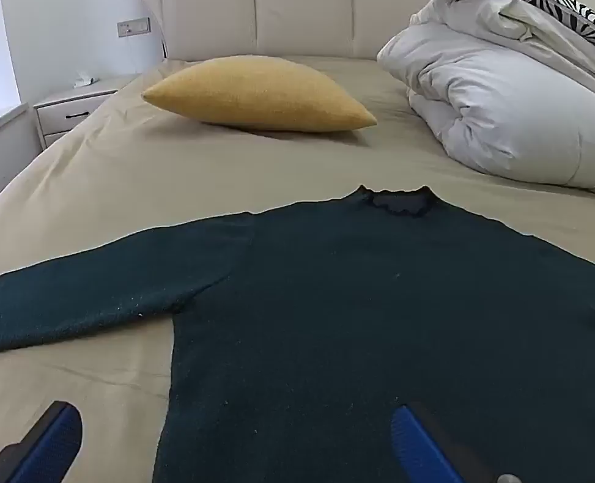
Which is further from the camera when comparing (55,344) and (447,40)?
(447,40)

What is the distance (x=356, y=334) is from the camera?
294mm

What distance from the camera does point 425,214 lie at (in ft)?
1.521

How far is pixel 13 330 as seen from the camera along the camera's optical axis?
0.833ft

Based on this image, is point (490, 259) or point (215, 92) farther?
point (215, 92)

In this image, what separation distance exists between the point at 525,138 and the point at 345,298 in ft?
1.543

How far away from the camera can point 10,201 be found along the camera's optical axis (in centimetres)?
45.8

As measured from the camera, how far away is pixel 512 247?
16.54 inches

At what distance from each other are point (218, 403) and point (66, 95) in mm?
1814

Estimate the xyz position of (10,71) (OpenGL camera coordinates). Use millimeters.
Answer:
(-1327, 903, -1298)

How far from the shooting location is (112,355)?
25.7 centimetres

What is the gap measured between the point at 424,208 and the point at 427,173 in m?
0.155

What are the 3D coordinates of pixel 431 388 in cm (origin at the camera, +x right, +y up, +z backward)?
(10.5, -10.6, -25.6)

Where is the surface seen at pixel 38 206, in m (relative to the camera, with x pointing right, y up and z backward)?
(-0.363, 0.062, -0.443)

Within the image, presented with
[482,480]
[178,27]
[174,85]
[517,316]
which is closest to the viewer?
[482,480]

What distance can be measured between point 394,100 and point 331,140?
1.586 feet

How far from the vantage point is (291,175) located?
1.759 feet

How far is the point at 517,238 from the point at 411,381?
0.295 meters

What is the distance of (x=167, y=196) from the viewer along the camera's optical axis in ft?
1.527

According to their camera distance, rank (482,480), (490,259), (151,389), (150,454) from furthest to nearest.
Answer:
(490,259) → (151,389) → (150,454) → (482,480)

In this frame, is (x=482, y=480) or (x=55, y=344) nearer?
(x=482, y=480)

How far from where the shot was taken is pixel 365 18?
1499 millimetres

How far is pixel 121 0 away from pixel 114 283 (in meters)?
1.917
